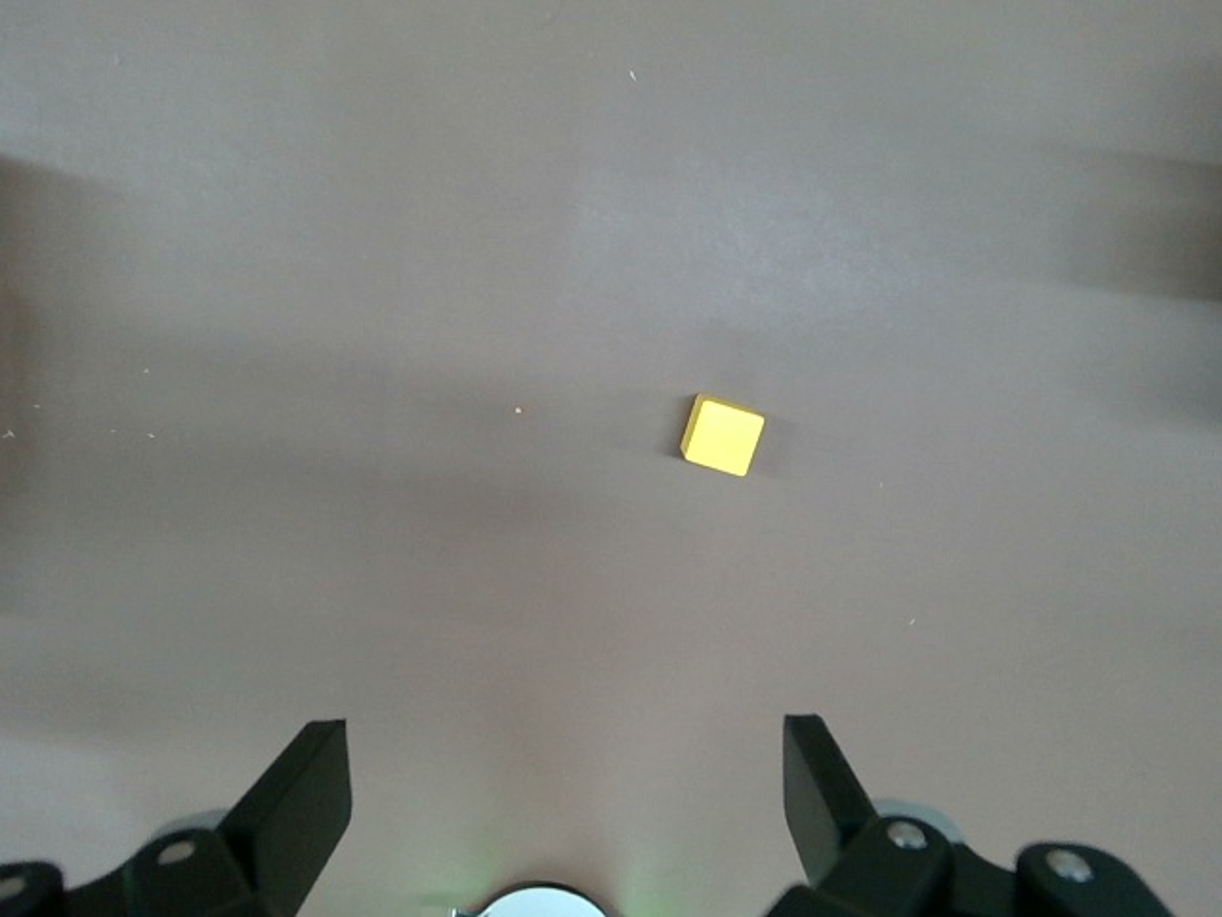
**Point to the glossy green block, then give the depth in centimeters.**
Not in view.

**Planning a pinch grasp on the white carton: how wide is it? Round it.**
Not in this picture.

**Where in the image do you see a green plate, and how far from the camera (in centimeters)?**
Not in the image.

